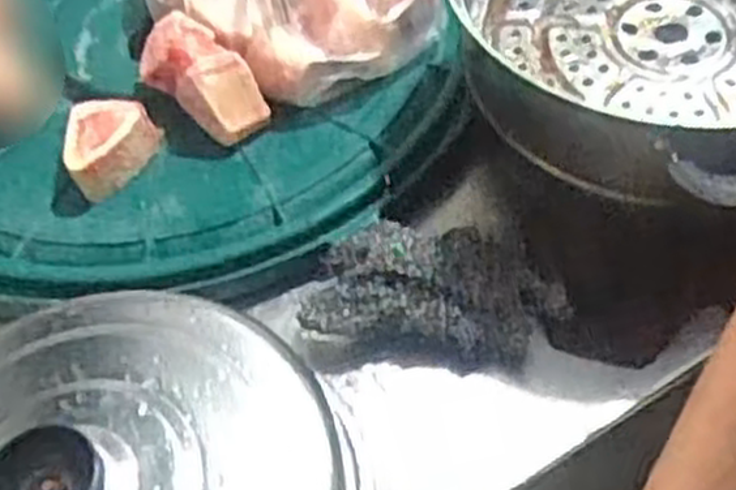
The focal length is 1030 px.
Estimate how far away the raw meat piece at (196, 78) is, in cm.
61.1
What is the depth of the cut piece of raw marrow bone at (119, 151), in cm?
59.4
